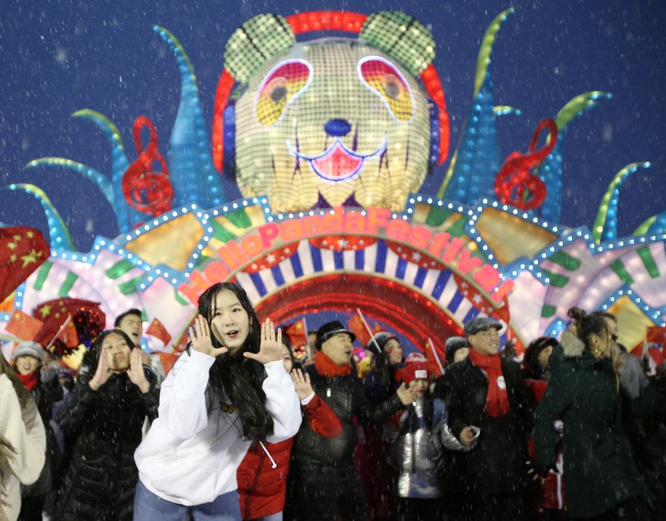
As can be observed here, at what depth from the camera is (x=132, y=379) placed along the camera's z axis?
4.50m

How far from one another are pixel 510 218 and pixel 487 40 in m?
4.46

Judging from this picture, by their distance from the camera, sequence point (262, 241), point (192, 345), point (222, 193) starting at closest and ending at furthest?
point (192, 345), point (262, 241), point (222, 193)

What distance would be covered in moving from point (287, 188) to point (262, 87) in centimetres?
221

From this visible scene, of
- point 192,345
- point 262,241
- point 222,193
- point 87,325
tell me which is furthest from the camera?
point 222,193

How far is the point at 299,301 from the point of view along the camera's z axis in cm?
1783

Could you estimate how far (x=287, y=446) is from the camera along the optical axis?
496 cm

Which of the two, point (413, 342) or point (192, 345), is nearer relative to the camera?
point (192, 345)

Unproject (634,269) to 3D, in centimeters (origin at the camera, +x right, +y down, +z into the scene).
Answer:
(616, 18, 1703)

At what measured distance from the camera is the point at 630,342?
16750 millimetres

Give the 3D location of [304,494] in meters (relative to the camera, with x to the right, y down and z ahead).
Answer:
(-0.18, 1.46, 5.19)

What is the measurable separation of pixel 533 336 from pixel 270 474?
12354mm

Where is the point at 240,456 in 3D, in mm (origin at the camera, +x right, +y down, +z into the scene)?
(-373, 787, 3352)

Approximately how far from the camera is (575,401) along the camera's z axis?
478 centimetres

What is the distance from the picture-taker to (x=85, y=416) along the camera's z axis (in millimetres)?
4715

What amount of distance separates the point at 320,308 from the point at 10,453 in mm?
15475

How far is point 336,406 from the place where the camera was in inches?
213

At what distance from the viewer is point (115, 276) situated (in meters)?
16.4

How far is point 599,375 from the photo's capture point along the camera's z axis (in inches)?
187

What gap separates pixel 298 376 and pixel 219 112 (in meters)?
14.8

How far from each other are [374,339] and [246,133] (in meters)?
11.0

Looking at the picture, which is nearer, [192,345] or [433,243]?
[192,345]

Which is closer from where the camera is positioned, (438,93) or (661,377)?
(661,377)
